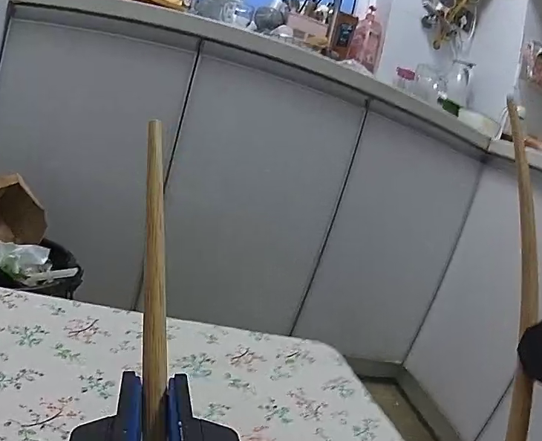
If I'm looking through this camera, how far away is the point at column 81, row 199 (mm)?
Its depth is about 911 millimeters.
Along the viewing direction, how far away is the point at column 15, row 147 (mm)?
It's 841 millimeters away.
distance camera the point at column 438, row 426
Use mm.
The camera is 1100 millimeters from the point at column 438, row 426.
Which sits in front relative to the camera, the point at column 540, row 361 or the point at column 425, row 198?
That would be the point at column 540, row 361.
